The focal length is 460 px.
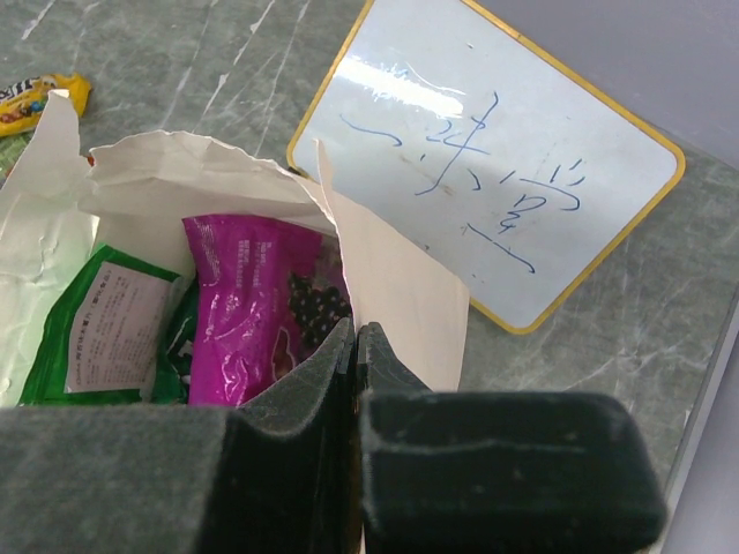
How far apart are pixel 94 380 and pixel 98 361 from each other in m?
0.011

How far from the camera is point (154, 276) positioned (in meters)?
0.300

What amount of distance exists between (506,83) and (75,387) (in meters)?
0.377

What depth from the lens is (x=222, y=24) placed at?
0.514m

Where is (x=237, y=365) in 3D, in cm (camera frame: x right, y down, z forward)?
(-8.8, 5.7, 28.2)

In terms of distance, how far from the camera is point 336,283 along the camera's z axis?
0.340 m

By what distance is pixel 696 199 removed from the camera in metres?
0.493

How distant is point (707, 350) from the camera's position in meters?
0.467

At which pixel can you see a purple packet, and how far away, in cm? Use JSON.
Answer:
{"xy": [248, 306], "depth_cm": 28.9}

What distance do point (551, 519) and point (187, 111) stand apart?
552 millimetres

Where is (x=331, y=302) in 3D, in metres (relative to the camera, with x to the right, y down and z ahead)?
(-0.034, 0.021, 0.332)

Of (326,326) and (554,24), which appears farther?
(554,24)

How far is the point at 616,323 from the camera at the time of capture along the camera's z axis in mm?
469

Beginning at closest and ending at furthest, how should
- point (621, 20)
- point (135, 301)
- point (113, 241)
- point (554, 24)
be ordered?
point (113, 241)
point (135, 301)
point (621, 20)
point (554, 24)

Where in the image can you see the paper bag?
(398, 294)

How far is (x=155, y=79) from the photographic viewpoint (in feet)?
1.645

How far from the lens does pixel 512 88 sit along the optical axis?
1.242 ft

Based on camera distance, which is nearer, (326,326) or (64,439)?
(64,439)

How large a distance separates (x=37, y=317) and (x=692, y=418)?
56.3 cm
